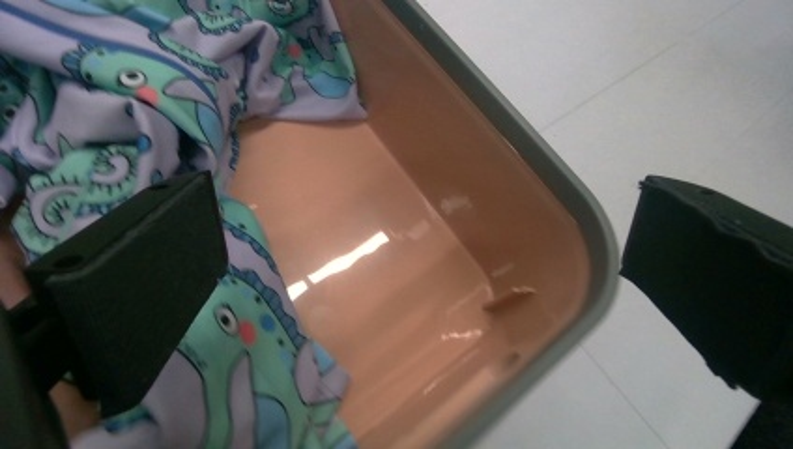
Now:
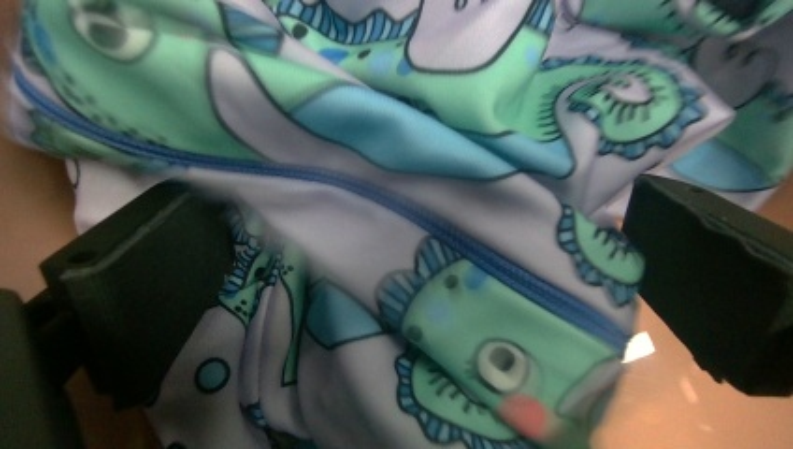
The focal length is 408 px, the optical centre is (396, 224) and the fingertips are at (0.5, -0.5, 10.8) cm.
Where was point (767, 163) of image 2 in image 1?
[343, 73]
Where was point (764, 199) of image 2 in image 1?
[354, 96]
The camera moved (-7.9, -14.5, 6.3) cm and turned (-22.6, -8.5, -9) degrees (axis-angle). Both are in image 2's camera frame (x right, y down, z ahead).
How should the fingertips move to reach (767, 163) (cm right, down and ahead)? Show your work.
Match in image 1: (343, 73)
Lens distortion: small
Without the rotation = (343, 73) rotated by (22.6, 8.5, 9) degrees = (444, -157)
Shift in x = 444 − 767 = -323 px
Pixels from centre = 444 − 396 = 48 px
Depth = (focal length × move right − pixels from centre × move ahead) / shift = (408 × (-7.9) − 48 × 6.3) / (-323) = (-3223.2 − 302.4) / (-323) = -3525.6 / (-323) = 10.9 cm
Right of the camera = (x − centre x) × depth / focal length = (767 − 396) × 10.9 / 408 = 9.9 cm
Down from the camera = (y − centre y) × depth / focal length = (163 − 224) × 10.9 / 408 = -1.6 cm
Offset = (right, down, depth) − fingertips = (9.9, -1.6, 10.9) − (0.5, -0.5, 10.8) = (9.4, -1.1, 0.1) cm
Between the fingers? no
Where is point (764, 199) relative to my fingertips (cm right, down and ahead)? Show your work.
Match in image 1: (354, 96)
Lens distortion: small
Without the rotation = (354, 96) rotated by (22.6, 8.5, 9) degrees = (453, -119)
Shift in y = -119 − 199 = -318 px
Pixels from centre = -119 − 224 = -343 px
Depth = (focal length × move down − pixels from centre × move ahead) / shift = (408 × (-14.5) − (-343) × 6.3) / (-318) = (-5916 − (-2160.9)) / (-318) = -3755.1 / (-318) = 11.8 cm
Right of the camera ≈ 10.8 cm
Down from the camera ≈ -0.8 cm
Offset = (right, down, depth) − fingertips = (10.8, -0.8, 11.8) − (0.5, -0.5, 10.8) = (10.3, -0.3, 1.0) cm
Between the fingers? no
